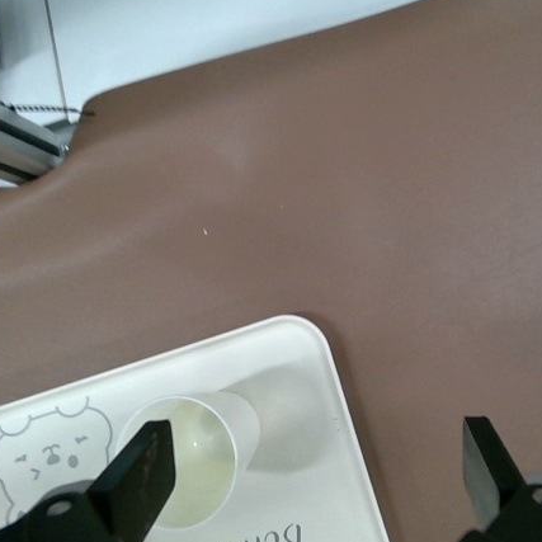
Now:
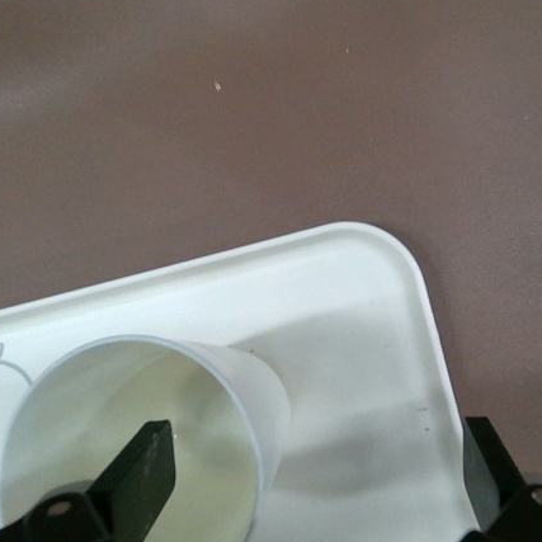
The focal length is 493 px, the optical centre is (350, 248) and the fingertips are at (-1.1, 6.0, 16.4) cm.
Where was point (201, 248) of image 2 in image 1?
[200, 333]
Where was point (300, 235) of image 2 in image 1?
[257, 324]
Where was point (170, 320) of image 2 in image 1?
[185, 377]
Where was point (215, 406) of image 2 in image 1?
[216, 426]
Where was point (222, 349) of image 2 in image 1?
[217, 394]
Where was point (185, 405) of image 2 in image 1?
[202, 428]
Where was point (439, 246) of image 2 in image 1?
[340, 322]
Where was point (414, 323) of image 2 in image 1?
[326, 371]
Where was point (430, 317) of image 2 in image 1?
[334, 368]
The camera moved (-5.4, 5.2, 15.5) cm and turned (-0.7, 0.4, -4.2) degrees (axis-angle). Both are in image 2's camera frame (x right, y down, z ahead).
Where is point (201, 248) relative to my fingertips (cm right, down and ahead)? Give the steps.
Match in image 1: (200, 333)
Lens distortion: small
Without the rotation = (200, 333) rotated by (0.7, -0.4, 4.2) degrees = (191, 316)
Shift in y = 316 - 248 = 68 px
Pixels from centre = 316 - 248 = 68 px
Depth = (focal length * move down - pixels from centre * move ahead) / shift = (493 * 5.2 - 68 * 15.5) / 68 = (2563.6 - 1054) / 68 = 1509.6 / 68 = 22.2 cm
Right of the camera = (x - centre x) * depth / focal length = (201 - 350) * 22.2 / 493 = -6.7 cm
Down from the camera = (y - centre y) * depth / focal length = (248 - 248) * 22.2 / 493 = 0.0 cm
From the fingertips = (right, down, depth) - fingertips = (-6.7, 0.0, 22.2) - (-1.1, 6.0, 16.4) = (-5.6, -6.0, 5.8) cm
Between the fingers? no
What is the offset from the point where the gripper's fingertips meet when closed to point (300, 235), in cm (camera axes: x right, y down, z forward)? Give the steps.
Match in image 1: (257, 324)
Lens distortion: small
Without the rotation = (257, 324) rotated by (0.7, -0.4, 4.2) degrees = (248, 311)
Shift in y = 311 - 235 = 76 px
Pixels from centre = 311 - 248 = 63 px
Depth = (focal length * move down - pixels from centre * move ahead) / shift = (493 * 5.2 - 63 * 15.5) / 76 = (2563.6 - 976.5) / 76 = 1587.1 / 76 = 20.9 cm
Right of the camera = (x - centre x) * depth / focal length = (300 - 350) * 20.9 / 493 = -2.1 cm
Down from the camera = (y - centre y) * depth / focal length = (235 - 248) * 20.9 / 493 = -0.6 cm
From the fingertips = (right, down, depth) - fingertips = (-2.1, -0.6, 20.9) - (-1.1, 6.0, 16.4) = (-1.0, -6.6, 4.5) cm
Between the fingers? no
